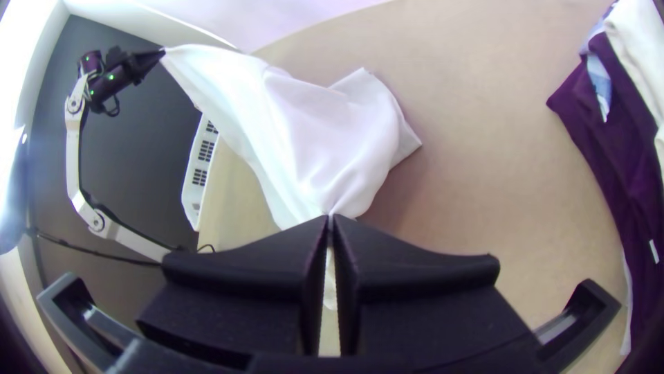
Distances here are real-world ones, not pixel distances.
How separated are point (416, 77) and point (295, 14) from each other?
1.858ft

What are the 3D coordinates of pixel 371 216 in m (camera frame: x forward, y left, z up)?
(0.294, -0.049, -0.073)

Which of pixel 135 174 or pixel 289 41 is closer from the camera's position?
pixel 289 41

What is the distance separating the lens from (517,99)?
19.5cm

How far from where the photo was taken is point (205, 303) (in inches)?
1.33

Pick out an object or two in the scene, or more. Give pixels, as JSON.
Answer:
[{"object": "t-shirt", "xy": [310, 132]}]

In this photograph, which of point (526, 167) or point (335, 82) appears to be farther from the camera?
point (335, 82)

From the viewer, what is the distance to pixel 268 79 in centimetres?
22.7

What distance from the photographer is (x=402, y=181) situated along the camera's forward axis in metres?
0.28

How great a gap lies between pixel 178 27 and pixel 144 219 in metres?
1.13

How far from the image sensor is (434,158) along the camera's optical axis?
10.05 inches

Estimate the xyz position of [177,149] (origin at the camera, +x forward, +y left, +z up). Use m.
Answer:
(1.280, 0.986, 0.061)

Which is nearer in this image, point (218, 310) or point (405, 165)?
point (218, 310)

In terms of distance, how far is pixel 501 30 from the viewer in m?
0.21

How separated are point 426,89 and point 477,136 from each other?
0.09 metres

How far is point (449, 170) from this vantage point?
23.9 centimetres

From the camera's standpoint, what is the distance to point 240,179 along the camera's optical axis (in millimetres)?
569

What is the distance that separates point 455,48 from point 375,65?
131 mm
